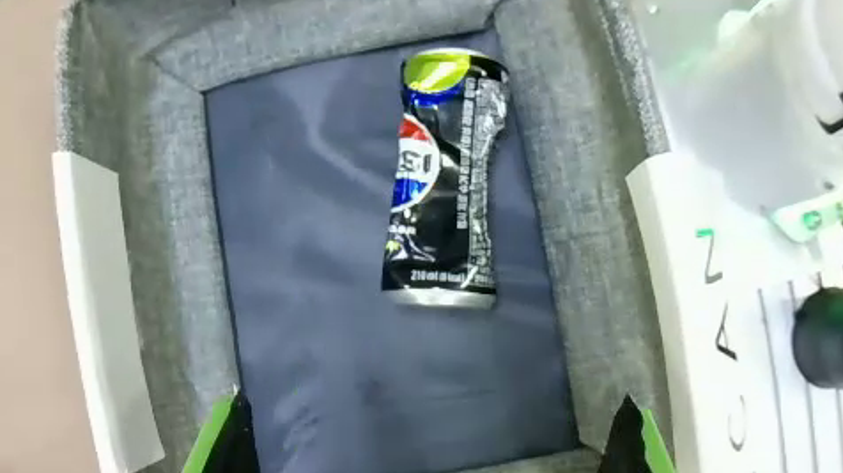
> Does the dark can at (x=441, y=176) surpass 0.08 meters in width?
no
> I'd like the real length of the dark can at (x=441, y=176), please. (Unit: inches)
4.3 inches
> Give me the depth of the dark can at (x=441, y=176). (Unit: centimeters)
27.2 centimeters
